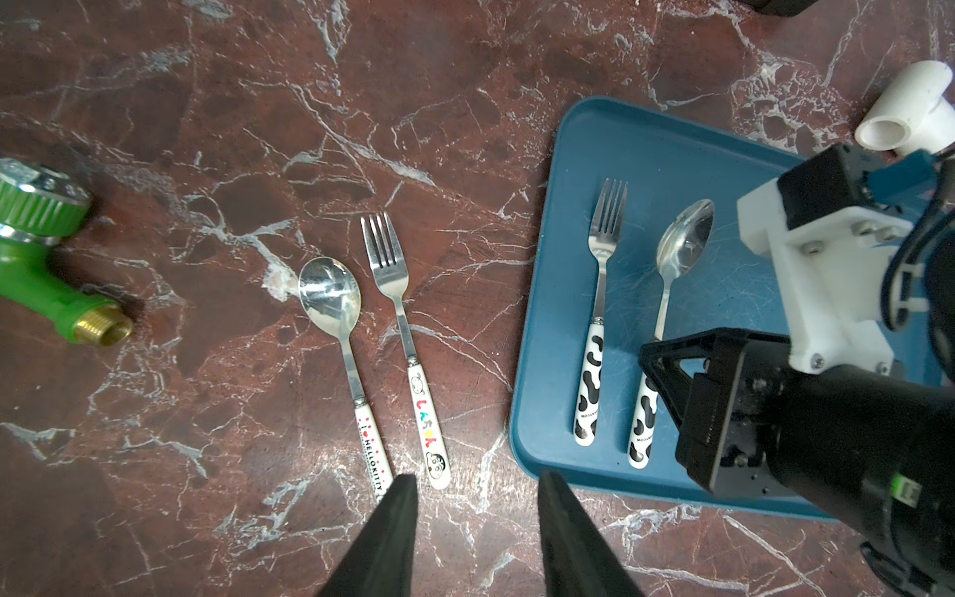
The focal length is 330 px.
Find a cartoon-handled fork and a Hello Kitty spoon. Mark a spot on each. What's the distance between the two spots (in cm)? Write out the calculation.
Cartoon-handled fork: pixel (393, 279), depth ≈ 23.6 cm
Hello Kitty spoon: pixel (331, 300), depth ≈ 21.2 cm
Offset across the image ≈ 3.6 cm
Depth offset = 23.6 − 21.2 = 2.4 cm
Straight-line distance = √(offset across the image² + depth offset²) = √(3.6² + 2.4²) = 4.3 cm
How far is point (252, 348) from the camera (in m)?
0.222
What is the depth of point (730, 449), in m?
0.144
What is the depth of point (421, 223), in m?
0.241
